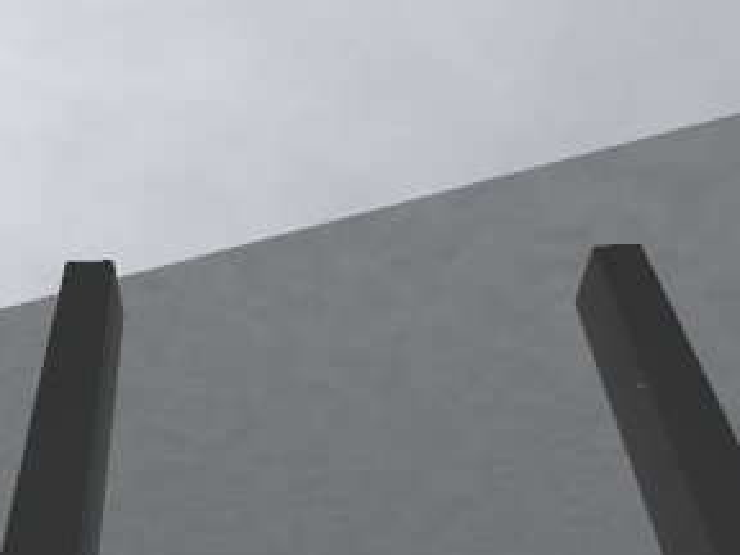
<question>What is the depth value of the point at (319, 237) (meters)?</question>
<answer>Approximately 1.80m.</answer>
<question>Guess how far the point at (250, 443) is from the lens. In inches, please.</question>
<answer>Approximately 95in.</answer>
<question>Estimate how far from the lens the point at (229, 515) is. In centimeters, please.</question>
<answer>Approximately 271cm.</answer>
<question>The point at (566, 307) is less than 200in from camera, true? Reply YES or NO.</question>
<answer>YES.</answer>
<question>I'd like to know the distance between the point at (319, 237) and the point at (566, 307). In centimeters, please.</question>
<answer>Approximately 60cm.</answer>
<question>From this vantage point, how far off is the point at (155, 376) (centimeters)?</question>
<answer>Approximately 212cm.</answer>
